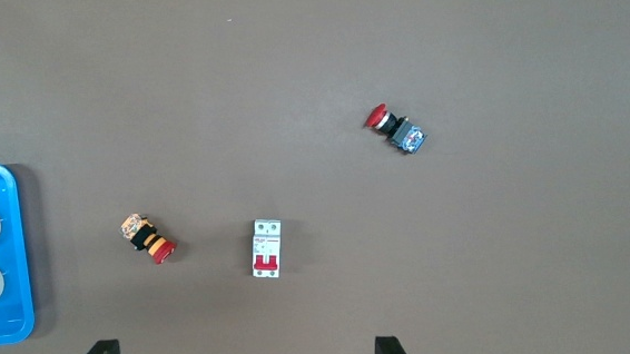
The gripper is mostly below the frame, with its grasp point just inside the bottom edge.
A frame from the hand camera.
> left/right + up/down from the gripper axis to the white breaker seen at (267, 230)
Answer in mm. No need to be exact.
3 to the right, 47 down
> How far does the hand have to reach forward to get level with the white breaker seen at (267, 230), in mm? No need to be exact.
421
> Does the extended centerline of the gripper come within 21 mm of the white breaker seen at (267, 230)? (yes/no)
no
